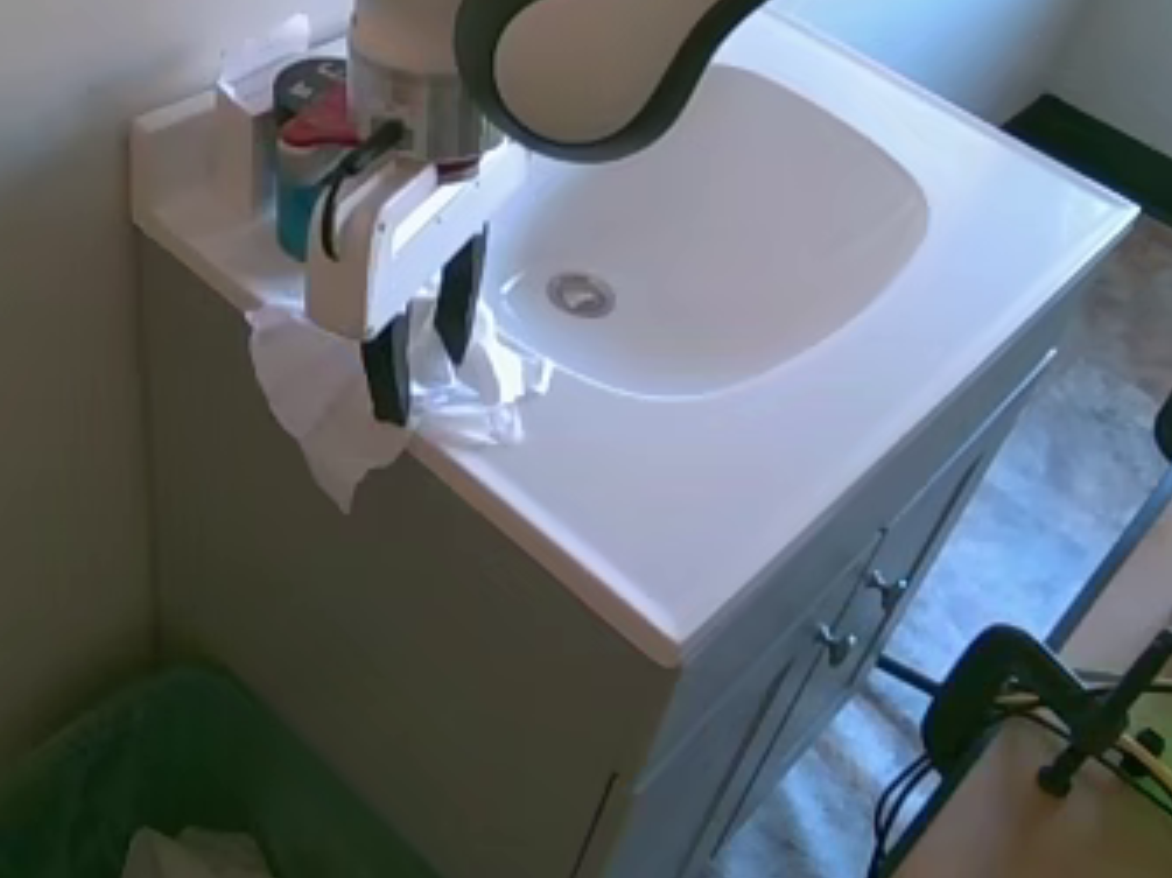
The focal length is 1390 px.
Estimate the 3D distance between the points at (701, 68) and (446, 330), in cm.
32.6
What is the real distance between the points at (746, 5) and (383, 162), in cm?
21.3
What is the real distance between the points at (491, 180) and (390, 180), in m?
0.110
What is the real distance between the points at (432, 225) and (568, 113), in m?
0.177
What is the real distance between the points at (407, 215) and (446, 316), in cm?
15.0
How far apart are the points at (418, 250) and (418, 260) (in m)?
0.007
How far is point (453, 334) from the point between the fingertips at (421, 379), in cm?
3.7
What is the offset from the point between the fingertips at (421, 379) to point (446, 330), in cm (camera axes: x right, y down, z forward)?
1.4, -2.9, 1.8
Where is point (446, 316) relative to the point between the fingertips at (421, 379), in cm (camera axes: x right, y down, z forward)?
1.4, -3.7, 1.2
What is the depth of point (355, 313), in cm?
67.8
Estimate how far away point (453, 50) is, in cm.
65.8
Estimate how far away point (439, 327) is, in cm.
84.3
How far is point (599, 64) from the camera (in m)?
0.546
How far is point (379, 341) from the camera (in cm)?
74.7
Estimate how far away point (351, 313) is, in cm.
67.9
